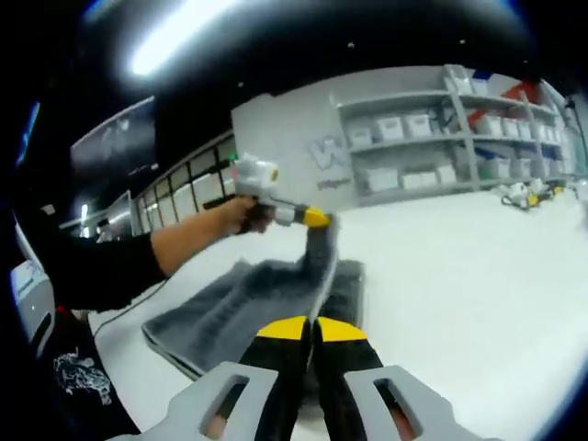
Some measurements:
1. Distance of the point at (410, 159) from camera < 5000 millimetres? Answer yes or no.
Yes.
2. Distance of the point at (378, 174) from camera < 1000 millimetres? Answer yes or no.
No.
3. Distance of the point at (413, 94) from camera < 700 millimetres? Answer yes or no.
No.
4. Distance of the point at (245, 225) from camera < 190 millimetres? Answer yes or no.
No.
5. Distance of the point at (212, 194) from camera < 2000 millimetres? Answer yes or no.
No.
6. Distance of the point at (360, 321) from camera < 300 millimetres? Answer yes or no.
Yes.
